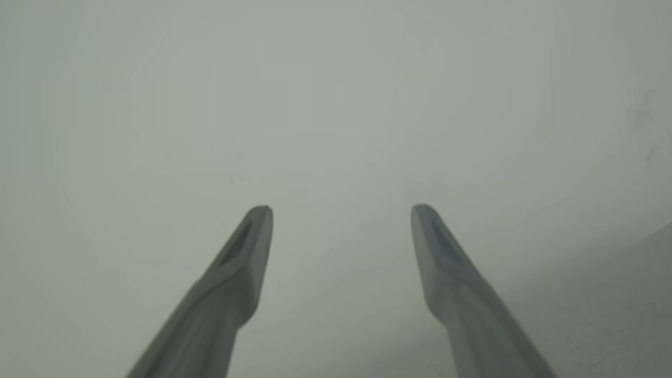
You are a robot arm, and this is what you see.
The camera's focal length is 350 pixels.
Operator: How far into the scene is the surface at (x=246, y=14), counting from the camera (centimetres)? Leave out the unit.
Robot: 45.7
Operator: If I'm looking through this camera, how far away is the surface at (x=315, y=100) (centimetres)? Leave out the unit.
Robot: 49.0
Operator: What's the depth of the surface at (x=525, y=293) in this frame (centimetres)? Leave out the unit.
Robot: 60.9
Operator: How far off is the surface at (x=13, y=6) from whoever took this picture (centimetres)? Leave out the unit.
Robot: 41.2
